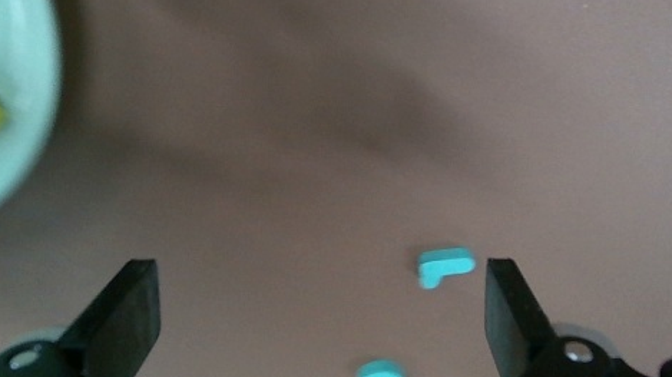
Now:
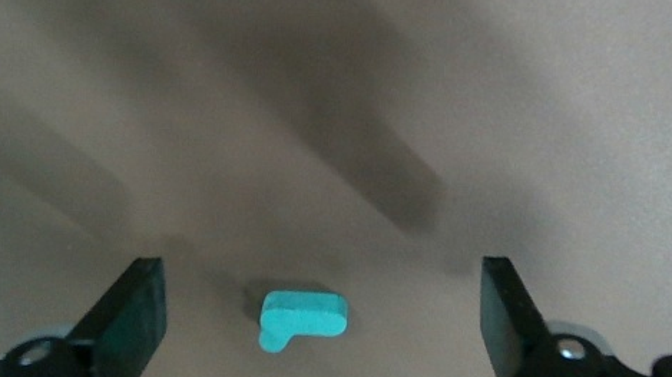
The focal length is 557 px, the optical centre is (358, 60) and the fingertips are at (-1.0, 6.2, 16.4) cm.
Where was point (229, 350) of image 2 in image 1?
[401, 292]
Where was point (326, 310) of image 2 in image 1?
[459, 257]
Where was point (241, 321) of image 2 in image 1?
[405, 273]
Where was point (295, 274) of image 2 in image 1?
[436, 238]
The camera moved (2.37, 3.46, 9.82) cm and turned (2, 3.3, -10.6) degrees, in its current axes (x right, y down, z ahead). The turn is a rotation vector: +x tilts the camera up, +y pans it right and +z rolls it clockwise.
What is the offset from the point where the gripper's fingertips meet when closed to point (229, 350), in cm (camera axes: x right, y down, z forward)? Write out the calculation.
Same point in image 1: (401, 292)
Lens distortion: small
Corrected for the turn = (401, 292) rotated by (-2, -3.3, 10.6) degrees = (324, 316)
Shift in x = 324 − 229 = 95 px
Pixels from centre = 324 − 358 = -34 px
Depth = (focal length × move right − pixels from centre × move ahead) / shift = (557 × 2.37 − (-34) × 9.82) / 95 = (1320.09 − (-333.88)) / 95 = 1653.97 / 95 = 17.4 cm
Right of the camera = (x − centre x) × depth / focal length = (229 − 358) × 17.4 / 557 = -4.0 cm
Down from the camera = (y − centre y) × depth / focal length = (350 − 60) × 17.4 / 557 = 9.1 cm
From the fingertips = (right, down, depth) − fingertips = (-4.0, 9.1, 17.4) − (-1.0, 6.2, 16.4) = (-3.0, 2.9, 1.0) cm
If I closed now, would that point be between the fingertips? no
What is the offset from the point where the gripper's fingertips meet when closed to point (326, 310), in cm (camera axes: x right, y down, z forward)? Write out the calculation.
Same point in image 1: (459, 257)
Lens distortion: small
Corrected for the turn = (459, 257) rotated by (-2, -3.3, 10.6) degrees = (388, 290)
Shift in x = 388 − 326 = 62 px
Pixels from centre = 388 − 358 = 30 px
Depth = (focal length × move right − pixels from centre × move ahead) / shift = (557 × 2.37 − 30 × 9.82) / 62 = (1320.09 − 294.6) / 62 = 1025.49 / 62 = 16.5 cm
Right of the camera = (x − centre x) × depth / focal length = (326 − 358) × 16.5 / 557 = -0.9 cm
Down from the camera = (y − centre y) × depth / focal length = (310 − 60) × 16.5 / 557 = 7.4 cm
From the fingertips = (right, down, depth) − fingertips = (-0.9, 7.4, 16.5) − (-1.0, 6.2, 16.4) = (0.1, 1.2, 0.1) cm
If I closed now, would that point be between the fingertips? maybe
